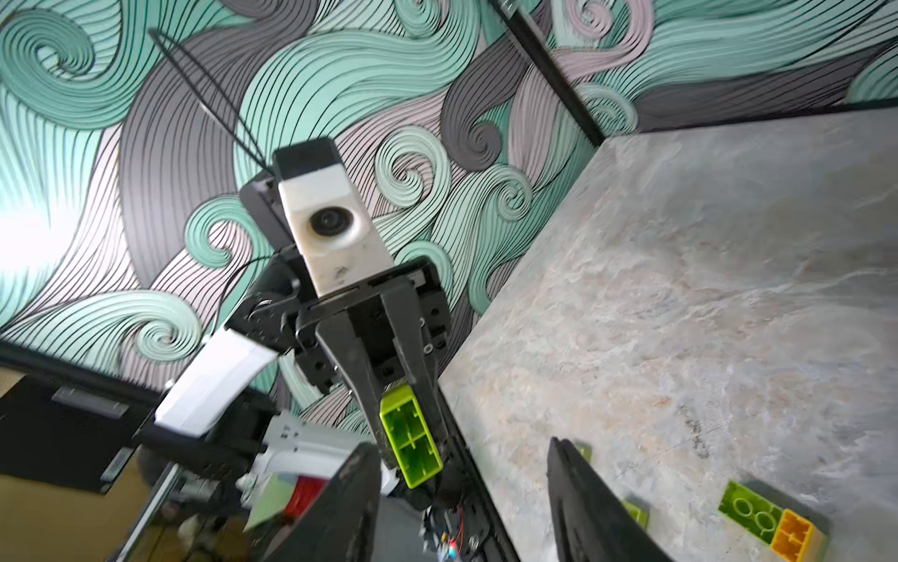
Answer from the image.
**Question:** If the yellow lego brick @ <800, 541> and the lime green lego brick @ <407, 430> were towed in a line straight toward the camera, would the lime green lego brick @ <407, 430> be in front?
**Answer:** Yes.

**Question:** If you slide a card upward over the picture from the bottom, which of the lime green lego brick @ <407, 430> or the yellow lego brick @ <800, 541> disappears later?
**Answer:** The lime green lego brick.

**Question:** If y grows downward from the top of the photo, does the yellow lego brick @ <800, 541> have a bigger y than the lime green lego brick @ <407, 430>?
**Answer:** Yes.

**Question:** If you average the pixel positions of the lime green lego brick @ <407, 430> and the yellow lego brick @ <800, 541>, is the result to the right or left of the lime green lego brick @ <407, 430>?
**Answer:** Right.

